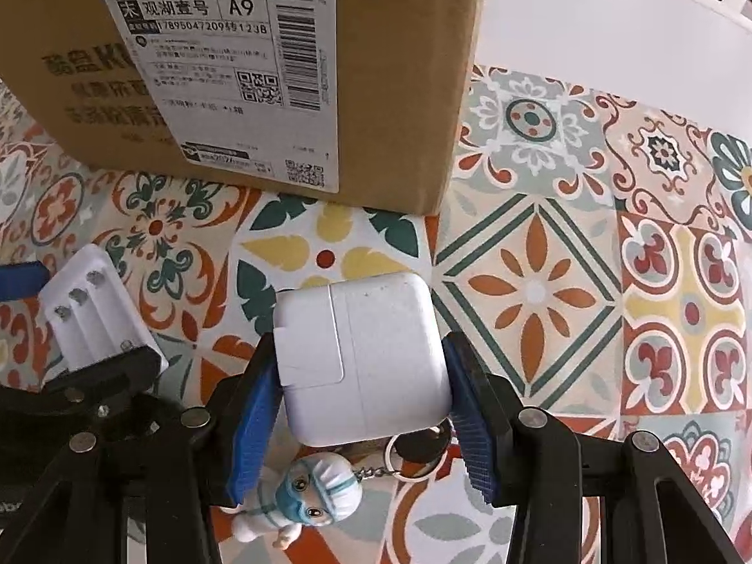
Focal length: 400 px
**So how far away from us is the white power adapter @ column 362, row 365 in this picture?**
9.7 cm.

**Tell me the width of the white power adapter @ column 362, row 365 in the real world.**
4.2 cm.

